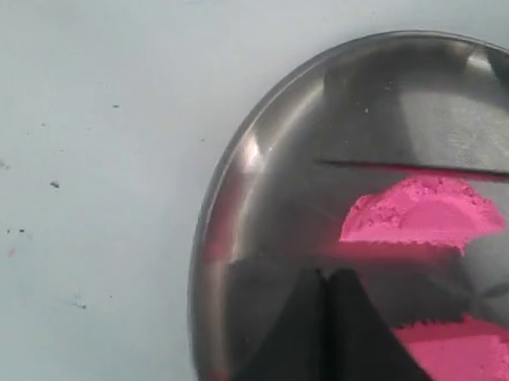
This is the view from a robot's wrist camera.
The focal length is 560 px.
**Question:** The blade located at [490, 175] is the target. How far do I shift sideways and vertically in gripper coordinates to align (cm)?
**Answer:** 8.3 centimetres right and 3.3 centimetres down

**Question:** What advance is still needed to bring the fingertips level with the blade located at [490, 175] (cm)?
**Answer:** Roughly 16.0 centimetres

